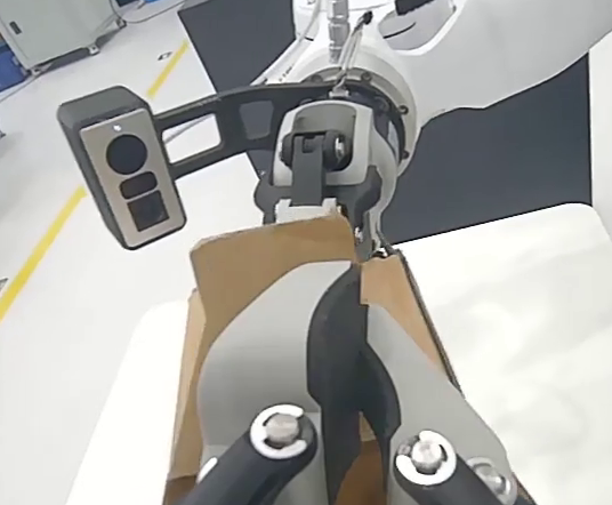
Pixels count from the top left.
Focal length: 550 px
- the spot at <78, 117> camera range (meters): 0.241
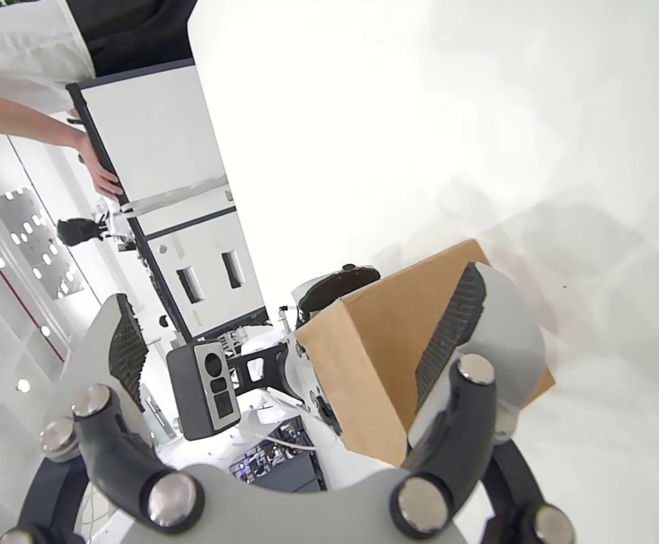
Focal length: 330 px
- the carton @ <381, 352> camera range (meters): 0.148
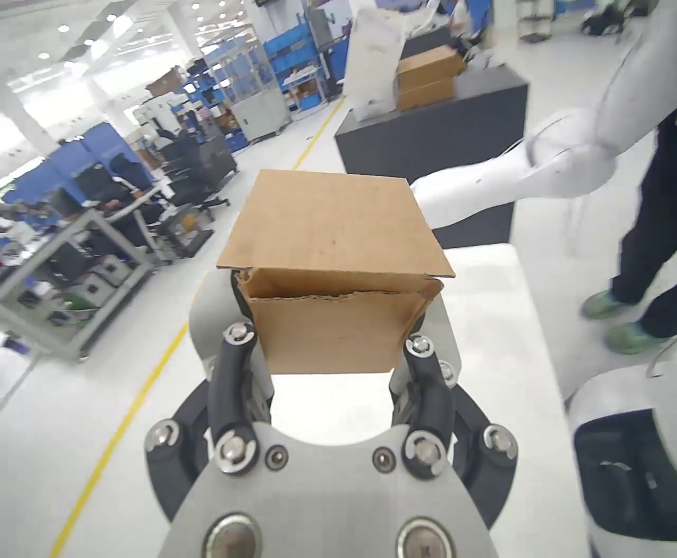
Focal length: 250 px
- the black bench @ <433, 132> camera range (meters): 0.984
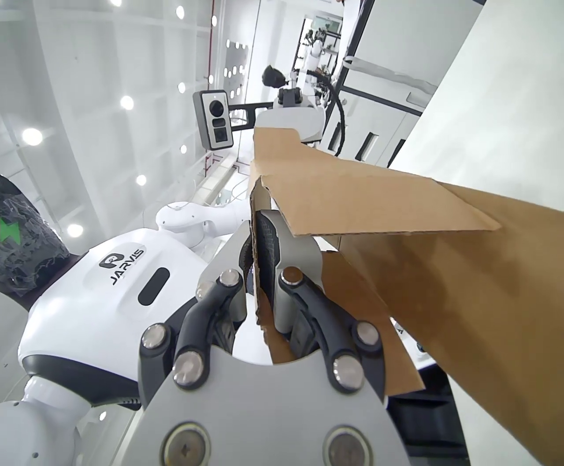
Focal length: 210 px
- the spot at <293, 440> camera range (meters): 0.048
